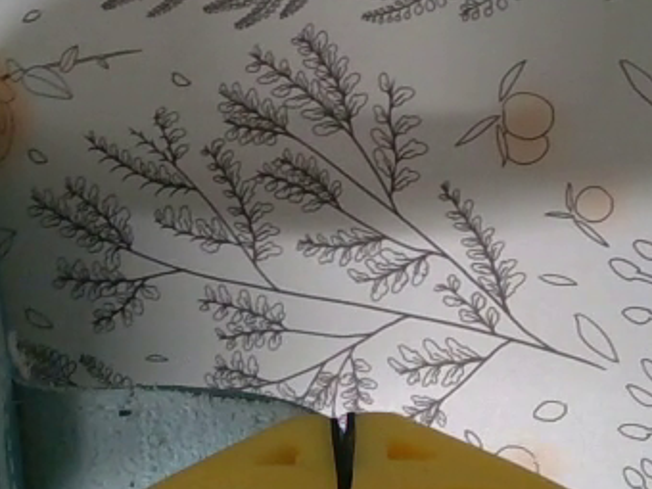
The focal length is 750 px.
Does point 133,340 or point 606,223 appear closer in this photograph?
point 606,223

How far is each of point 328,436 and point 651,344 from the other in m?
0.082

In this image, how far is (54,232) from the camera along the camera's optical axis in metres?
0.165

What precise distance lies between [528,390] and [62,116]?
0.111m

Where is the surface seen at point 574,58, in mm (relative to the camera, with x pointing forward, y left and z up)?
(132, -45, 34)

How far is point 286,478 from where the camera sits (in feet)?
0.252

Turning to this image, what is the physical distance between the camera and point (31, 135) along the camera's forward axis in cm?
16.0

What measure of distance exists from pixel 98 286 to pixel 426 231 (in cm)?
7.3

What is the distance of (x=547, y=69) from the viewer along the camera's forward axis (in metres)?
0.134

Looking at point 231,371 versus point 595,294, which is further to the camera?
point 231,371

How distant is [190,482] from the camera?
3.01 inches

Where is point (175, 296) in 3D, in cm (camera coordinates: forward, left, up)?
(16.1, 3.2, -1.1)

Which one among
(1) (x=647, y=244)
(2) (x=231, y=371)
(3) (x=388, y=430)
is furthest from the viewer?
(2) (x=231, y=371)

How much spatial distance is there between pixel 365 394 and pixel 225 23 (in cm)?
8.0

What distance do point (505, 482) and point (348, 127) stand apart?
0.277 feet

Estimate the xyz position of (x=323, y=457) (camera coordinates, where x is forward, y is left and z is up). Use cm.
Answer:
(8.1, 0.0, -2.2)

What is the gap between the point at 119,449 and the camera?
16.0 cm

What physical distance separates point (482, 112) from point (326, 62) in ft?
0.102

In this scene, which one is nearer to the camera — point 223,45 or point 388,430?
point 388,430

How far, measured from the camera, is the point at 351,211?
5.85 inches

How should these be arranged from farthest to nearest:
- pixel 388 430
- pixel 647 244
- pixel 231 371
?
pixel 231 371
pixel 647 244
pixel 388 430

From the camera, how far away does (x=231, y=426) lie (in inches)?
6.17

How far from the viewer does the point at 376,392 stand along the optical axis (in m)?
0.156
